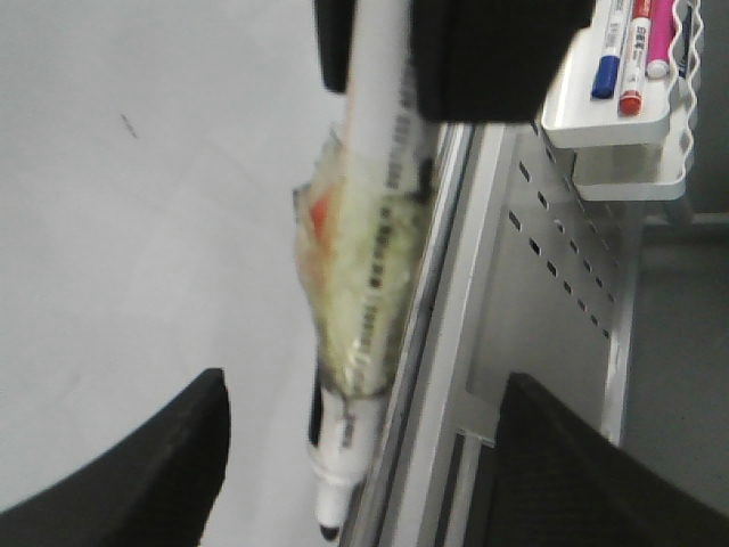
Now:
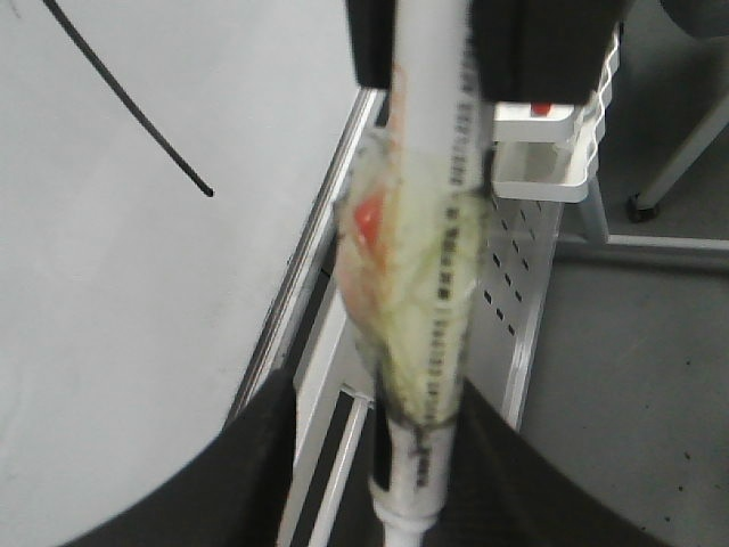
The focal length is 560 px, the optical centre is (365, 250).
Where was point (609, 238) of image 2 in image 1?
[693, 220]
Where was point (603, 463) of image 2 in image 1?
[707, 457]
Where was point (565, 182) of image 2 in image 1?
[660, 181]
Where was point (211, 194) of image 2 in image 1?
hidden
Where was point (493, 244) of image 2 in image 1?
[583, 249]
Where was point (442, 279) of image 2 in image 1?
moved
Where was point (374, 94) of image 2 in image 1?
[461, 125]
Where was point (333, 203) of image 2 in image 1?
[433, 247]
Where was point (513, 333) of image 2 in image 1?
[607, 337]
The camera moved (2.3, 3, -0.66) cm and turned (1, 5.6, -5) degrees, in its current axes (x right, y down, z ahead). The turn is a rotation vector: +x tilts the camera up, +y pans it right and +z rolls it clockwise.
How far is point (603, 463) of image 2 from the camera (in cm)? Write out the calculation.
Same point in image 1: (707, 457)
Lens distortion: small
Without the rotation = (707, 457) rotated by (-1, -5.6, 5) degrees = (619, 483)
Disparity in y = 483 − 463 = 20 px
Pixels from centre = 483 − 250 = 233 px
Depth = (focal length × move down − pixels from centre × move ahead) / disparity = (560 × 3 − 233 × (-0.66)) / 20 = (1680 − (-153.78)) / 20 = 1833.78 / 20 = 91.7 cm
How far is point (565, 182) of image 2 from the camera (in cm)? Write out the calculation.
Same point in image 1: (660, 181)
Lens distortion: small
Without the rotation = (660, 181) rotated by (-1, -5.6, 5) degrees = (597, 216)
Disparity in y = 216 − 182 = 34 px
Pixels from centre = 216 − 250 = -34 px
Depth = (focal length × move down − pixels from centre × move ahead) / disparity = (560 × 3 − (-34) × (-0.66)) / 34 = (1680 − 22.44) / 34 = 1657.56 / 34 = 48.8 cm
